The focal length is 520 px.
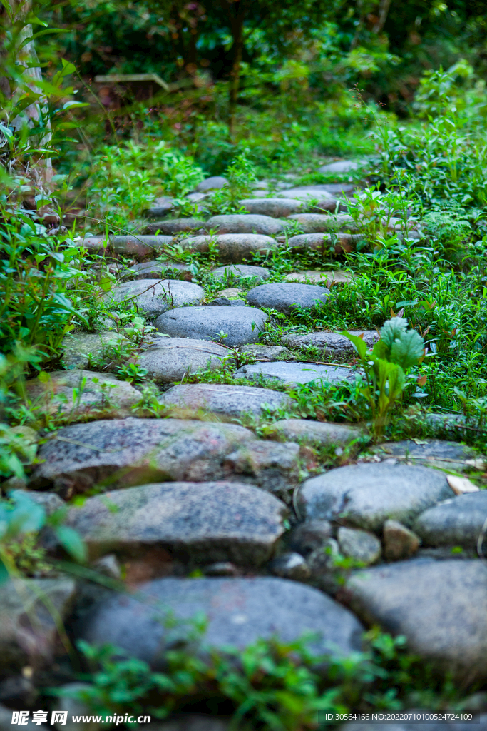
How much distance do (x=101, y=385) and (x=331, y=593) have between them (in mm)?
1013

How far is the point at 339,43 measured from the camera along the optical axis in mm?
7875

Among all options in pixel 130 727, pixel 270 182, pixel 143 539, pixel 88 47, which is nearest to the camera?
pixel 130 727

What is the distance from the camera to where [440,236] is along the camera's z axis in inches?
115

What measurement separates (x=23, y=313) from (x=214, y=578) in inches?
44.0

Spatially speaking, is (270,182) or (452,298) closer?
(452,298)

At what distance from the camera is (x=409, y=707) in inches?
37.7

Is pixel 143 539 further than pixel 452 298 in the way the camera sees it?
No

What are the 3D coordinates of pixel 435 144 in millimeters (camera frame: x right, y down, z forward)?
(1361, -1566, 3684)

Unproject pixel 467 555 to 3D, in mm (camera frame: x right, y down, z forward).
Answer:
(538, 455, 1246)

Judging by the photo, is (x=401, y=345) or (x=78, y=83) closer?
(x=401, y=345)

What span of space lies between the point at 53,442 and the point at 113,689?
2.39 ft

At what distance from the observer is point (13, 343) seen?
1.72 m

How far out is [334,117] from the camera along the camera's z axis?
6.75m

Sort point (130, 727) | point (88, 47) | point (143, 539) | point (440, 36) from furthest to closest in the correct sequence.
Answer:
point (440, 36)
point (88, 47)
point (143, 539)
point (130, 727)

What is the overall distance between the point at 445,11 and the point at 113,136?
684 cm

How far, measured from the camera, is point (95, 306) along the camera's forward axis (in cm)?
228

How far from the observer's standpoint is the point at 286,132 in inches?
236

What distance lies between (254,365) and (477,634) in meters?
1.28

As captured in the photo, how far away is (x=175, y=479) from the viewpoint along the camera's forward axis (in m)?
1.43

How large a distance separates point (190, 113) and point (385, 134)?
2.77 meters

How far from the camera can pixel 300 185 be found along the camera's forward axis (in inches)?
182

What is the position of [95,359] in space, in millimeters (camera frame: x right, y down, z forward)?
(-568, -23, 1998)
